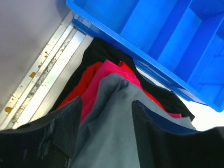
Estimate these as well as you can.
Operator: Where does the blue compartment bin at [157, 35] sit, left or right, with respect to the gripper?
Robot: Right
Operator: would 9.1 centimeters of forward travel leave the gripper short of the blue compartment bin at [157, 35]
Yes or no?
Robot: Yes
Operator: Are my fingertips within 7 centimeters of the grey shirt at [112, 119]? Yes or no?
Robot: Yes
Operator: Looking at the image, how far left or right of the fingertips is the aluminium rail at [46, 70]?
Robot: Left: 12.7 centimeters
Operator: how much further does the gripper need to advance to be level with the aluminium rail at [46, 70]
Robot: 12.7 centimeters
